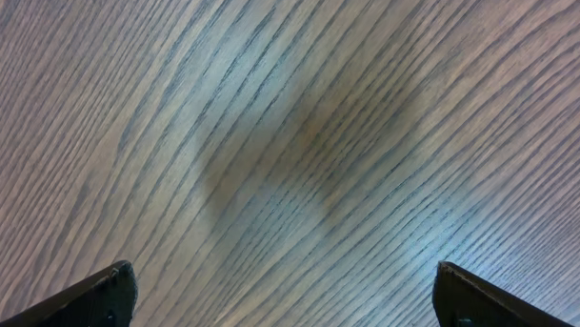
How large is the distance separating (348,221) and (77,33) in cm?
18.8

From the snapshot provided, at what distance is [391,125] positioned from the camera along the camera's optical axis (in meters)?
0.174

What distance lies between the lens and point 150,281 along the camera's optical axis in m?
0.199

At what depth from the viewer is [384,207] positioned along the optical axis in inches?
7.24

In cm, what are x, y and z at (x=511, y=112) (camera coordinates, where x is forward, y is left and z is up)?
(17.0, -12.1, 2.8)

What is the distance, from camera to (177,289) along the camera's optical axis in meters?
0.200

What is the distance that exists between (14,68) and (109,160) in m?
0.073

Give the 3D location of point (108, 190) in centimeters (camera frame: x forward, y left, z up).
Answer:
(18.7, 11.2, -1.6)

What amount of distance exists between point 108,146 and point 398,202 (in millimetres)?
176

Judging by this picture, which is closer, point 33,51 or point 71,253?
point 33,51

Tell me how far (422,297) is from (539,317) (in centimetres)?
14.9

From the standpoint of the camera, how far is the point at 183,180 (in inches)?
7.24

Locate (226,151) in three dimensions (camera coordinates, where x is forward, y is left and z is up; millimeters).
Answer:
(179, 37, 7)

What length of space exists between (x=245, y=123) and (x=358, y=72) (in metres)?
0.068

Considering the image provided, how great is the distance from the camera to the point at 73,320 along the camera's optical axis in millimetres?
67

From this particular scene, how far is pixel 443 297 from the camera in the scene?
9.0 centimetres

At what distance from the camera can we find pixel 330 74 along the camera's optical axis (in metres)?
0.169

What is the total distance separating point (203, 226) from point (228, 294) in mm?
49

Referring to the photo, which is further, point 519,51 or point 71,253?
point 71,253

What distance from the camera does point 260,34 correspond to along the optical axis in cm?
16.6
